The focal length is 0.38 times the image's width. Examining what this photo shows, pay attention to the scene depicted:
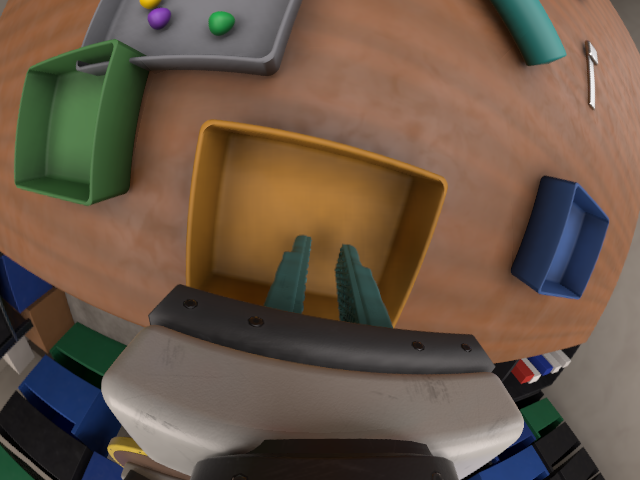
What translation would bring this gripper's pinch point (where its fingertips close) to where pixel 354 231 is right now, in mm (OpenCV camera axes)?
(26, -18, 18)

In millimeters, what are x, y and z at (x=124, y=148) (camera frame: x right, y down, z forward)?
(-165, -77, 151)

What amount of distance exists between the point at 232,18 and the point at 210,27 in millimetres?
18

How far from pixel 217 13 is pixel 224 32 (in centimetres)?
1.8

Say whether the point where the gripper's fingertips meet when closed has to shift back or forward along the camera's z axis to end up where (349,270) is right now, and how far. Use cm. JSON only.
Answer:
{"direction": "back", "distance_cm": 4.6}

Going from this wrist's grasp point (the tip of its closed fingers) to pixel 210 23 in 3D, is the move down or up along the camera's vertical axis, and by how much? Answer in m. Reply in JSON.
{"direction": "up", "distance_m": 0.175}

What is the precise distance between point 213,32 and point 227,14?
0.02m

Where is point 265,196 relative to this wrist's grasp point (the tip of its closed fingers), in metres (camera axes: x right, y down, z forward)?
(-0.046, -0.045, 0.003)

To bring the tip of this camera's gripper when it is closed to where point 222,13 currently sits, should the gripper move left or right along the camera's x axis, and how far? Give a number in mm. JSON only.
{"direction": "left", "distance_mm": 76}

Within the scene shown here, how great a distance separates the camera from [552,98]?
168 mm

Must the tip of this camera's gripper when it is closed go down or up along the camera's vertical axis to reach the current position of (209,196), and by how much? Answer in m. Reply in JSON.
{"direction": "up", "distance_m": 0.042}

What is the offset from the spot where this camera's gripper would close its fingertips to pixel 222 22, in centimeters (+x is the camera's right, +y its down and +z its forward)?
(-7.6, -17.4, -6.4)

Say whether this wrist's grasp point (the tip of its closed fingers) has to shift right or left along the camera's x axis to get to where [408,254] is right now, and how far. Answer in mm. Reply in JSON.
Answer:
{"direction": "right", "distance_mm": 64}

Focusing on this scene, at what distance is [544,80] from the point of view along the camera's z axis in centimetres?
16.0

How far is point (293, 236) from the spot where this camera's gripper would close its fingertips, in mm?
32

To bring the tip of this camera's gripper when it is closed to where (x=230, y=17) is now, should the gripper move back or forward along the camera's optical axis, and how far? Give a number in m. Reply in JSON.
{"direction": "back", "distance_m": 0.063}

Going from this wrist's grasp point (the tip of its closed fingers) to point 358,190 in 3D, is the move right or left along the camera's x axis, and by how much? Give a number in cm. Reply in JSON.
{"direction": "right", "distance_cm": 2.8}

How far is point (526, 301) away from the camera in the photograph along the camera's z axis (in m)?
0.26

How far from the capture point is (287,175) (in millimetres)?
184

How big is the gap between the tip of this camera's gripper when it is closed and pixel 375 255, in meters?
0.05
